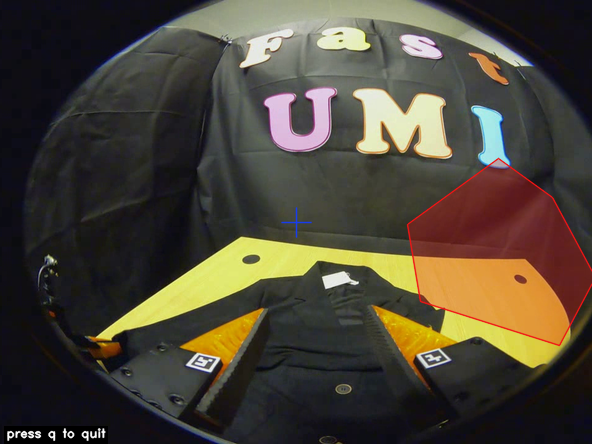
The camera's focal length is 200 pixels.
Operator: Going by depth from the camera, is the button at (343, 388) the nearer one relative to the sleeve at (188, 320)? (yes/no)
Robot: Yes.
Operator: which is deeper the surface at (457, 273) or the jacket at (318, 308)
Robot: surface at (457, 273)
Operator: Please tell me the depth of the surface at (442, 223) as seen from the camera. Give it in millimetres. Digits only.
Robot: 634
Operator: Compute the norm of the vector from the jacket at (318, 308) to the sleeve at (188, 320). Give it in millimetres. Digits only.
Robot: 259
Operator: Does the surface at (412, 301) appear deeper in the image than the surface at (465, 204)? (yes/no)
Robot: No.
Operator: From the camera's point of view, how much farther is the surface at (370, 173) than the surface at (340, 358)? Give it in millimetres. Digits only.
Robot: 476
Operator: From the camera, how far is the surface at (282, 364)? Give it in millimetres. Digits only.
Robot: 217
